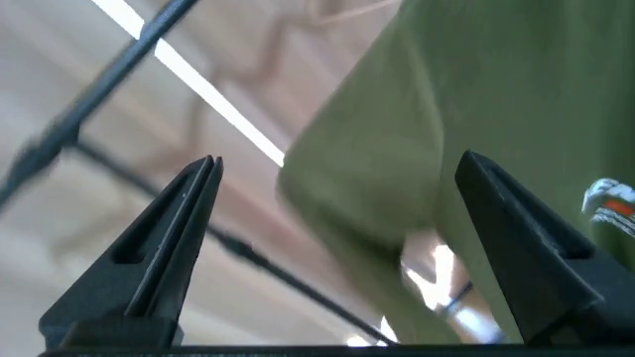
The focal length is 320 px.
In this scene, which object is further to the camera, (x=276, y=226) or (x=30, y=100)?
(x=276, y=226)

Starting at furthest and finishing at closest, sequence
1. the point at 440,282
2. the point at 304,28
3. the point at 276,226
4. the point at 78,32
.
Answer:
1. the point at 440,282
2. the point at 276,226
3. the point at 304,28
4. the point at 78,32

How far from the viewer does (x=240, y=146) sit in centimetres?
63.4

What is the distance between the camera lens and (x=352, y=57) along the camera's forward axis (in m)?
0.680

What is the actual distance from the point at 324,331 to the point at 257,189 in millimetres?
583

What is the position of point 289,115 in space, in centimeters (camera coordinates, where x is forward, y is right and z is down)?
(65.3, -5.0, -12.4)

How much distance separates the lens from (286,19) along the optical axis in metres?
0.585

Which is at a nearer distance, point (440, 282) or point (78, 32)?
point (78, 32)

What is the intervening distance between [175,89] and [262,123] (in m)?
0.157

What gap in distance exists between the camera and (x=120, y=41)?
49.4cm

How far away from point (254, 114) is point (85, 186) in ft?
1.075

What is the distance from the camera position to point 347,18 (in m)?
0.639

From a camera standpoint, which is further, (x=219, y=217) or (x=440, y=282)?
(x=440, y=282)

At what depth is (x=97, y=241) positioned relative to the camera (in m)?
0.598

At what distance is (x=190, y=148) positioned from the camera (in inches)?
25.11

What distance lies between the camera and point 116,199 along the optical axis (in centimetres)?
61.6

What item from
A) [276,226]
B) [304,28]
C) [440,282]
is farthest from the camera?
[440,282]

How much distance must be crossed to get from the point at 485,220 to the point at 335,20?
1.951ft

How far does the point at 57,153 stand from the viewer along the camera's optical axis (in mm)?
375

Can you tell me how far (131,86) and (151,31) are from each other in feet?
0.734

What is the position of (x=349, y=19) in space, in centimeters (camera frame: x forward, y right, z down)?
(64.1, 7.0, -31.2)

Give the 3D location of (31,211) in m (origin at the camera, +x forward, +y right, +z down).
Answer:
(0.531, -0.463, 0.056)

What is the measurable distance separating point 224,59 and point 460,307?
3.123 feet
